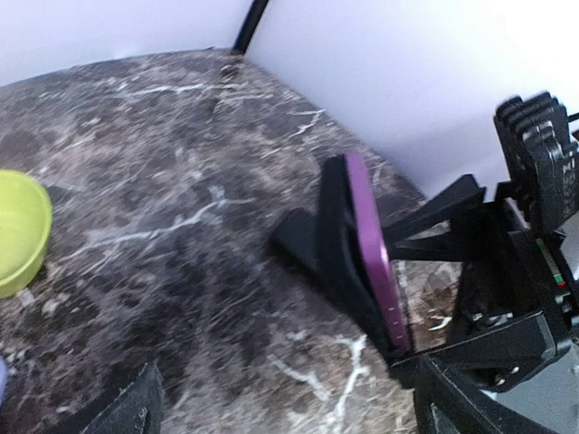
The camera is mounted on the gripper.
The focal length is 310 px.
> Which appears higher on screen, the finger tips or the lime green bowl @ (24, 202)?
The lime green bowl @ (24, 202)
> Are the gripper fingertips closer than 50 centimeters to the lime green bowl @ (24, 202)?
Yes
